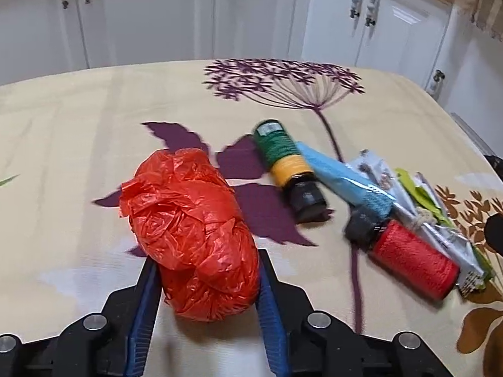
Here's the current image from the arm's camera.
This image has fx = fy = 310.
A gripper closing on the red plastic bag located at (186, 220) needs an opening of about 38mm.
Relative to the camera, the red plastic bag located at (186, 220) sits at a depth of 109mm.
